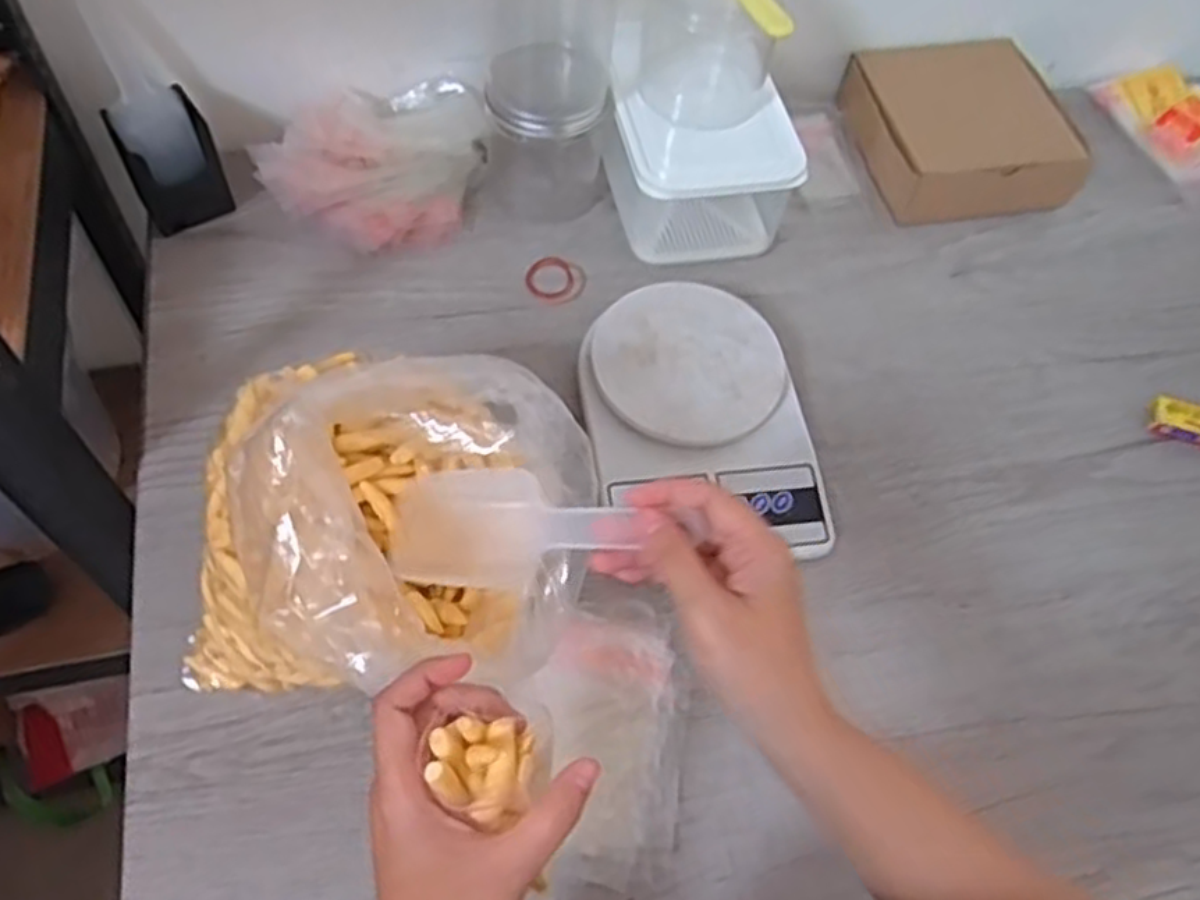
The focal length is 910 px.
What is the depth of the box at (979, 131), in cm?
79.1
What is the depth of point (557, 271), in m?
0.71
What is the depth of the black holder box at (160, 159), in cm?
67.7
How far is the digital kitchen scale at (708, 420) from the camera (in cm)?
62.2
